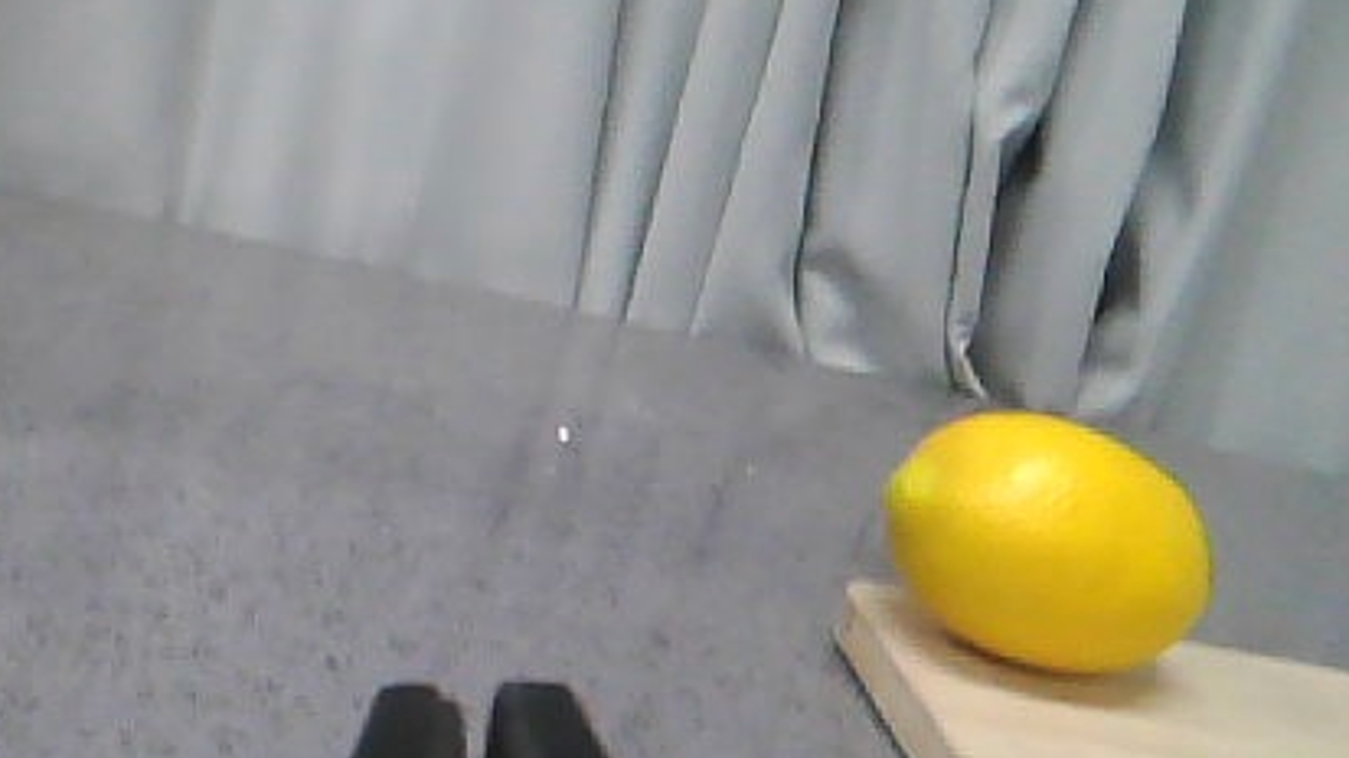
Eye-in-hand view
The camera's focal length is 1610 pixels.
> Jaw opening for the lemon?
Roughly 8.3 cm.
